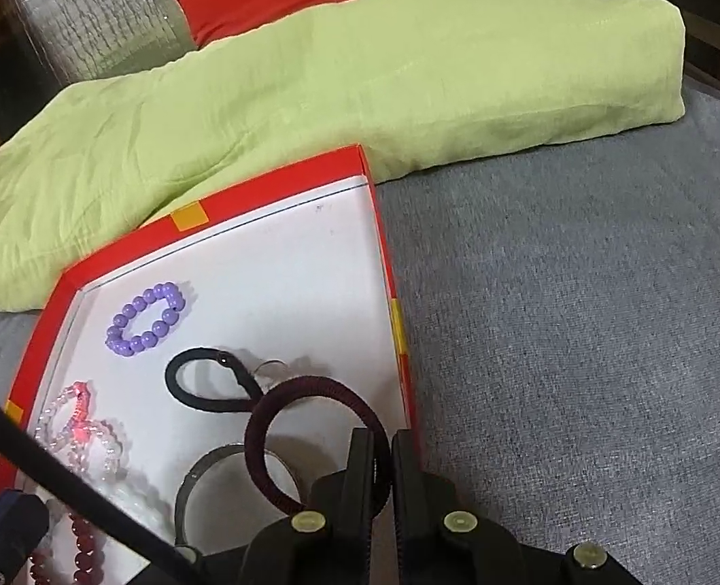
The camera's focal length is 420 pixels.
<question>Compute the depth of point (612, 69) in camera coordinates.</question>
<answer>0.208 m.</answer>
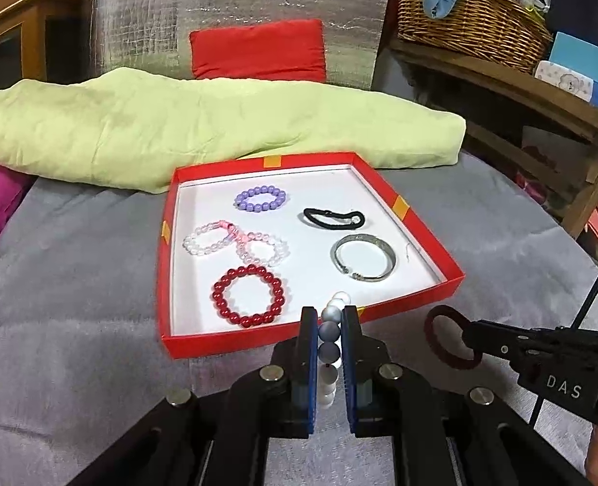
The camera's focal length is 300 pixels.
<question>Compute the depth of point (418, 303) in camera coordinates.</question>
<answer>0.247 m.</answer>
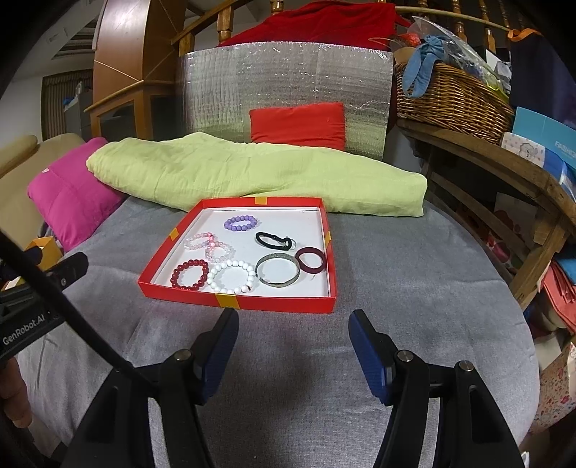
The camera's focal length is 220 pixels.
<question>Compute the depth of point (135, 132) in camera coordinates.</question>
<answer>0.696 m.</answer>
